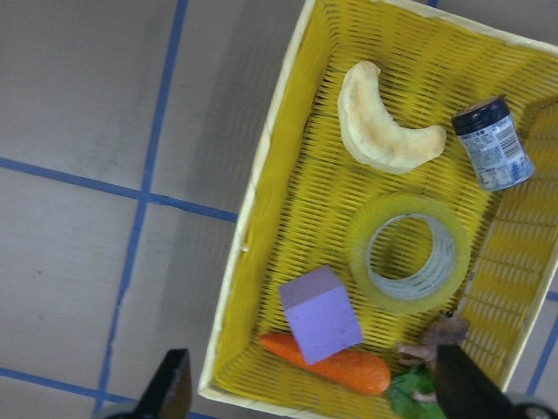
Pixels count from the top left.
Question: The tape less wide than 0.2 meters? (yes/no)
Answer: yes

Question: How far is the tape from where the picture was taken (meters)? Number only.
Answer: 0.387

